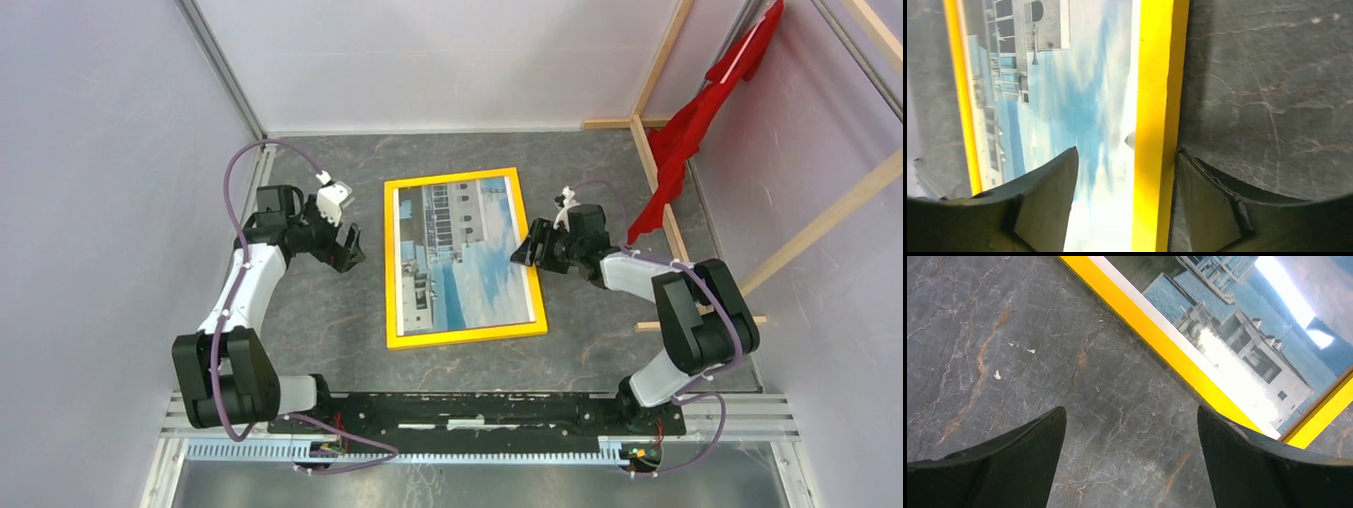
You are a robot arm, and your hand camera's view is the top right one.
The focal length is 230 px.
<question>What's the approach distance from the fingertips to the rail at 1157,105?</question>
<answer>1.8 centimeters</answer>
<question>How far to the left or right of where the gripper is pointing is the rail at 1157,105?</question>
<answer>1.9 centimeters to the right</answer>
